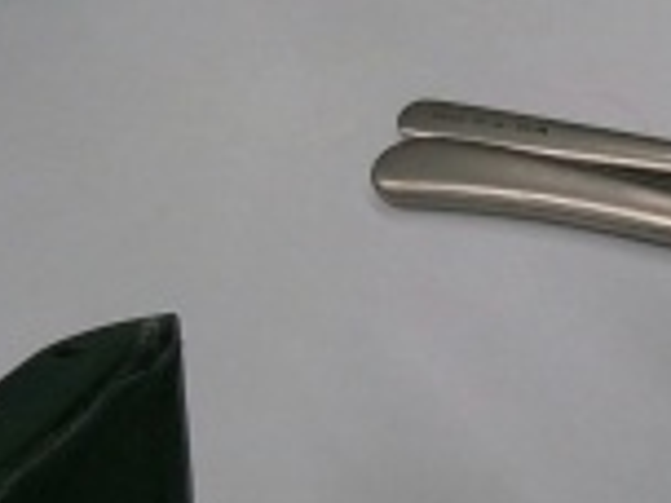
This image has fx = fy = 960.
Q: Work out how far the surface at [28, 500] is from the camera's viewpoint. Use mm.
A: approximately 70 millimeters
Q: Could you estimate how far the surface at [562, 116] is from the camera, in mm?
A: approximately 210 millimeters
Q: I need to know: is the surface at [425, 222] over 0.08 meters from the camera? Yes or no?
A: yes
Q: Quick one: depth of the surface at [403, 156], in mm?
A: approximately 211 millimeters
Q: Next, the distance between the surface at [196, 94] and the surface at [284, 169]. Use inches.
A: approximately 1.8 inches
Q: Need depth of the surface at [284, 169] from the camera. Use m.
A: approximately 0.226 meters
